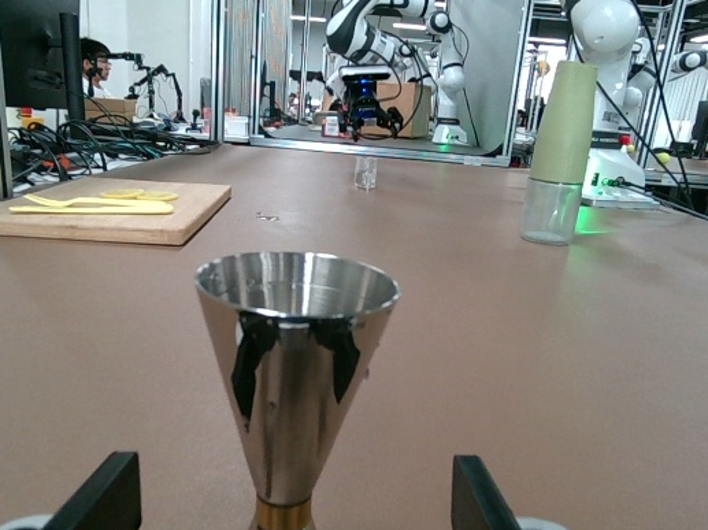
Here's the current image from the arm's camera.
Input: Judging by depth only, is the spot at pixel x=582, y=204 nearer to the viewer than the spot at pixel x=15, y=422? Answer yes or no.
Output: No.
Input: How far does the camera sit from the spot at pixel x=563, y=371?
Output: 35.3 centimeters.
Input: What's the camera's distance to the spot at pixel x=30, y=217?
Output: 56.4 centimeters.
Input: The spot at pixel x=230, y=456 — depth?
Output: 23.7 centimeters.
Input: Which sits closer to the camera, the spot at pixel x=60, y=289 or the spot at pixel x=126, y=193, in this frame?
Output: The spot at pixel x=60, y=289.
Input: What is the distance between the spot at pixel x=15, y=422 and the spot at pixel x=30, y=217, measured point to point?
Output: 39.5 centimeters.
